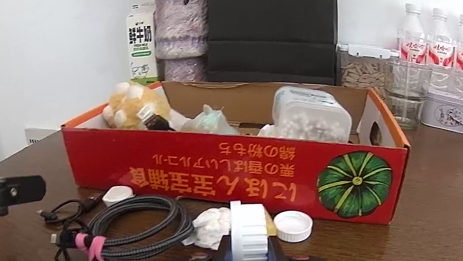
Q: Please tell me the depth of the plastic tub as seen from the camera. Answer in mm.
A: 257 millimetres
Q: Give the depth of the ribbed white lid relative to the camera. Answer in mm.
A: 115 millimetres
Q: Please tell me the depth of the white cap as seen from the camera. Answer in mm.
A: 233 millimetres
Q: Would the white cap go between two walls 70 millimetres apart?
A: yes
Q: Could you tell me how far apart the white cap @ x=293, y=225 and the red cardboard box @ x=208, y=169 really are? Answer in mm.
A: 83 millimetres
